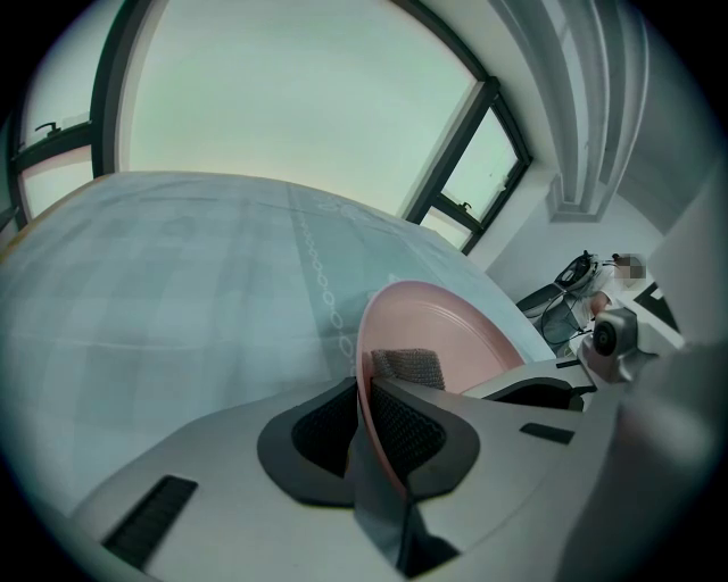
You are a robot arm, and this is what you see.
- what is distance between the cloth at (408, 367) and the spot at (438, 325)
- ~117 mm
- Which object, the spot at (516, 342) or the cloth at (408, 367), has more distance to the camera?
- The spot at (516, 342)
- How far is the spot at (380, 250) from where the picture was taken?
- ~316 mm
- what's the real distance the spot at (474, 395) to the spot at (259, 387)
- ~135 mm
- Which one is more distant from the lens: the spot at (259, 387) or the spot at (438, 325)?
- The spot at (438, 325)
